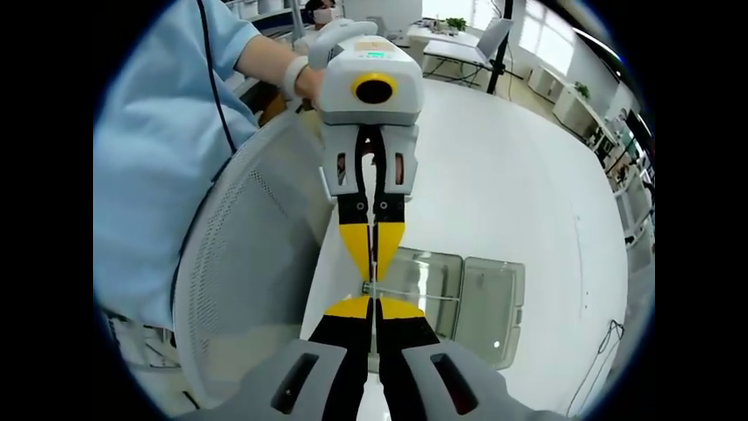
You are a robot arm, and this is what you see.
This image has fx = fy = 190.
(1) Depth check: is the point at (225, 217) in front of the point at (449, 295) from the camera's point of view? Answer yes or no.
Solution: yes
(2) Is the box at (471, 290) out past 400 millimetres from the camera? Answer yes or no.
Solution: no
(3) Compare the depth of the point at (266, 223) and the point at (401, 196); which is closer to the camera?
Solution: the point at (401, 196)
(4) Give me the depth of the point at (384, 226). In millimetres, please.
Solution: 135 millimetres
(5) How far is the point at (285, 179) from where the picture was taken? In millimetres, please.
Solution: 251 millimetres
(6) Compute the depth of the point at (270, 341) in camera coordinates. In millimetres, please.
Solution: 203 millimetres
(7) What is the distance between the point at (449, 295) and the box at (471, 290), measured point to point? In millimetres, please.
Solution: 29 millimetres
